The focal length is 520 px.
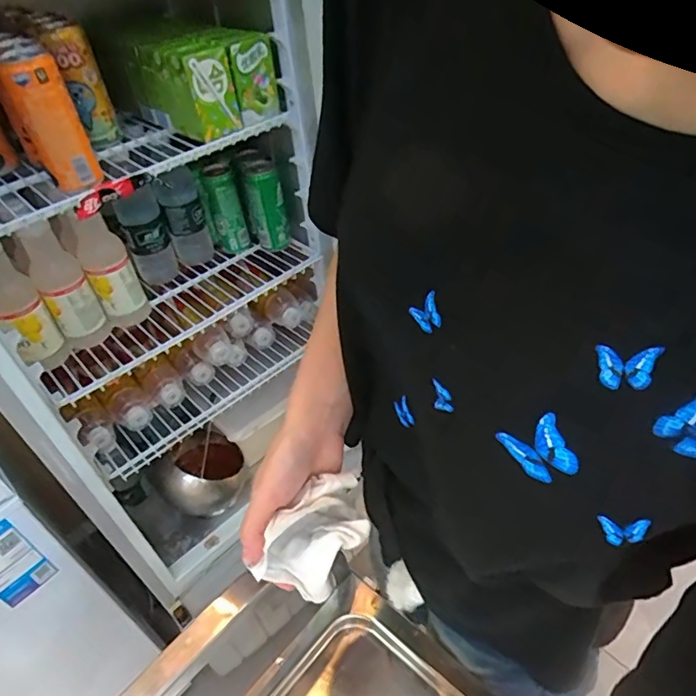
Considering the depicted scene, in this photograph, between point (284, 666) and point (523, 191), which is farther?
point (284, 666)

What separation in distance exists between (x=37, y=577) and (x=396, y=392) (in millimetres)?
635

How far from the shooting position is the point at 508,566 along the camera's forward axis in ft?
0.94

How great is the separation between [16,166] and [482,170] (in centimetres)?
70.1

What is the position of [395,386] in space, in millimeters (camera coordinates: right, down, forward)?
(33, 27, 366)

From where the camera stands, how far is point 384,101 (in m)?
0.31

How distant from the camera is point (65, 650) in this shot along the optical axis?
81.7 cm

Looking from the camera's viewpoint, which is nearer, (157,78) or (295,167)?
(157,78)

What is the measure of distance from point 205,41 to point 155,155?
19.4 cm

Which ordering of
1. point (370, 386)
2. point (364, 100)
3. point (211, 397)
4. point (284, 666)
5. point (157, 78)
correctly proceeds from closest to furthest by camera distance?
1. point (364, 100)
2. point (370, 386)
3. point (284, 666)
4. point (157, 78)
5. point (211, 397)

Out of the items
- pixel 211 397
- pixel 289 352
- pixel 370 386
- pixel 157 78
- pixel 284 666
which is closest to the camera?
pixel 370 386

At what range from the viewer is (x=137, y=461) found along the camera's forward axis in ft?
2.72

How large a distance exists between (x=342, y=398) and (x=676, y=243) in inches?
9.77

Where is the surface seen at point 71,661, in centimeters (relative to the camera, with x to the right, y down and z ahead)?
(-44.2, 50.1, 83.0)

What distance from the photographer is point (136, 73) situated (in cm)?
73.2

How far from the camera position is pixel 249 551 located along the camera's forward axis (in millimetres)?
384

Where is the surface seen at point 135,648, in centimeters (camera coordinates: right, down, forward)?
(-37.2, 52.7, 91.0)

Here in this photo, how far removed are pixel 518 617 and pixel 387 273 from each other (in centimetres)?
30.8

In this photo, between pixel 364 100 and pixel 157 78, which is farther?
pixel 157 78

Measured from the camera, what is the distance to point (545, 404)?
0.32m

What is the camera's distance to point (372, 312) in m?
0.35

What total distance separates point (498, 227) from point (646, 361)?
173mm

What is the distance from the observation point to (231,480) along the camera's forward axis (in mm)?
983
